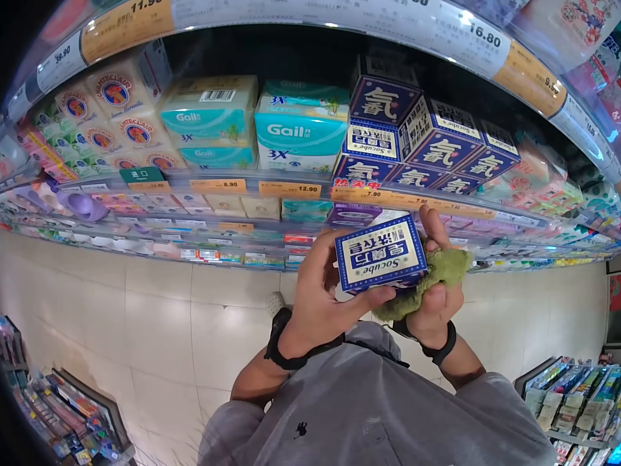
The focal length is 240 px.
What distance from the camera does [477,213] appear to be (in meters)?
0.365

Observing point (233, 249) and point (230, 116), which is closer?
point (230, 116)

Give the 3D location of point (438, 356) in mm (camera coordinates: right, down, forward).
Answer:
(169, 170, 259)

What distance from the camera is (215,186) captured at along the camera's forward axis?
33.1 cm

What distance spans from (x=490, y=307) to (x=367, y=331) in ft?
6.607

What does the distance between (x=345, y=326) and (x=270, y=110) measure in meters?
0.229

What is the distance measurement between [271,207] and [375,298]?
32.6 centimetres

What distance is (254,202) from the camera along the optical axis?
46.9cm

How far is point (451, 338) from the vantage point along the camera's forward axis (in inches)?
10.50

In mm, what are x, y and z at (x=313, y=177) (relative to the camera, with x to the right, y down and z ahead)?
(3, -77, 328)

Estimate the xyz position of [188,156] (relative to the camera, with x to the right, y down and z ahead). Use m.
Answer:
(-0.164, -0.099, 0.274)

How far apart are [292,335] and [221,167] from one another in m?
0.234

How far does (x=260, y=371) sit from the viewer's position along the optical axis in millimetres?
290

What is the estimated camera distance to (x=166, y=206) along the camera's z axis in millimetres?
486

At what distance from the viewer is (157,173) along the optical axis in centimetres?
30.2

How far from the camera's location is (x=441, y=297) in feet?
0.614

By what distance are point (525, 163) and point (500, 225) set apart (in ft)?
1.124

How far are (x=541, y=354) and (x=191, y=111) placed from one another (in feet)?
10.312

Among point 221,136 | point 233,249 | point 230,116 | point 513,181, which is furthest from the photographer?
point 233,249

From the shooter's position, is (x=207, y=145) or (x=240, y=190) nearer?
(x=207, y=145)

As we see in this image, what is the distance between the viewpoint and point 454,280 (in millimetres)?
170

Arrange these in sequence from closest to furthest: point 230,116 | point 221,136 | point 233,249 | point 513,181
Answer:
1. point 230,116
2. point 221,136
3. point 513,181
4. point 233,249
